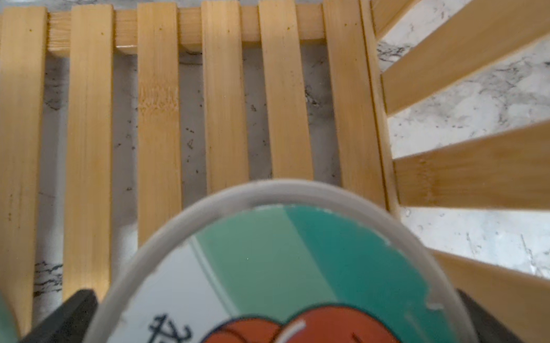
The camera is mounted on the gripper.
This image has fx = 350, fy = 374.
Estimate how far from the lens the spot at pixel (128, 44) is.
16.4 cm
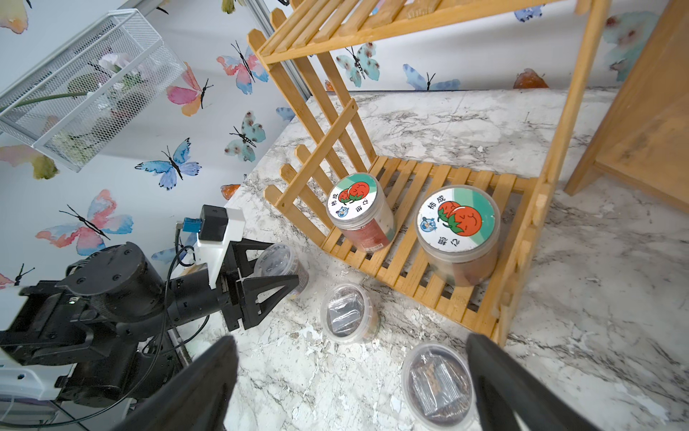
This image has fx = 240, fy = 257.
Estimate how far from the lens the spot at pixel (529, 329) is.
26.9 cm
